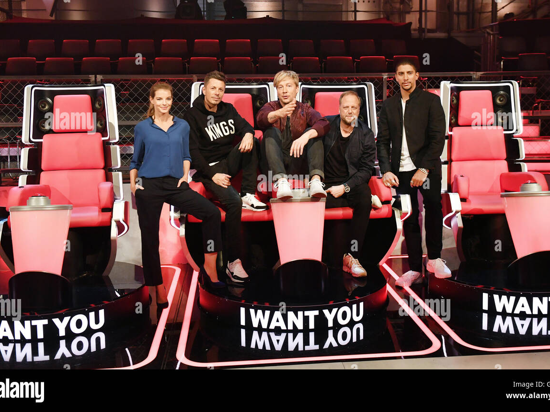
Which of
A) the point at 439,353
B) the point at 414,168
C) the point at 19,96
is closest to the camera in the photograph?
the point at 439,353

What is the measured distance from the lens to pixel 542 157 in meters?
5.61

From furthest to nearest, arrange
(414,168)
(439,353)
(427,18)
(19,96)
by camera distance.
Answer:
1. (427,18)
2. (19,96)
3. (414,168)
4. (439,353)

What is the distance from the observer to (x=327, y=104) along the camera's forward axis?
3.52 meters

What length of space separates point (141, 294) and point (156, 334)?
1.06 feet

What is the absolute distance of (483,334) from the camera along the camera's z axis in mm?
2428

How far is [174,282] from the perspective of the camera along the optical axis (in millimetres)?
3566

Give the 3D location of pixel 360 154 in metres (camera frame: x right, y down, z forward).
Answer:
(0.54, -0.32, 3.06)

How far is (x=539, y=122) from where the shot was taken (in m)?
6.52

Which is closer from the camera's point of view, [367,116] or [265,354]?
[265,354]

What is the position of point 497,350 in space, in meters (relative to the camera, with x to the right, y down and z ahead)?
(1.03, 0.67, 2.23)

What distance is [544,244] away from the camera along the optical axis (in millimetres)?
2784

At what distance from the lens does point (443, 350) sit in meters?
2.24

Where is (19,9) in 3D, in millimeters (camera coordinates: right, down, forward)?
(-4972, -3822, 9508)

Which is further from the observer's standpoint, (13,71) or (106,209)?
(13,71)

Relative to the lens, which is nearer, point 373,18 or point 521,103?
point 521,103

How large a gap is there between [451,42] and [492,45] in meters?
0.76

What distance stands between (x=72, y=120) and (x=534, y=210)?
3112mm

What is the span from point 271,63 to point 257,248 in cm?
438

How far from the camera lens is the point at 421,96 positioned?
3.12 m

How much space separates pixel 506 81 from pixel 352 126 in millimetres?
1518

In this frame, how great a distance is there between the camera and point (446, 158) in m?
3.68
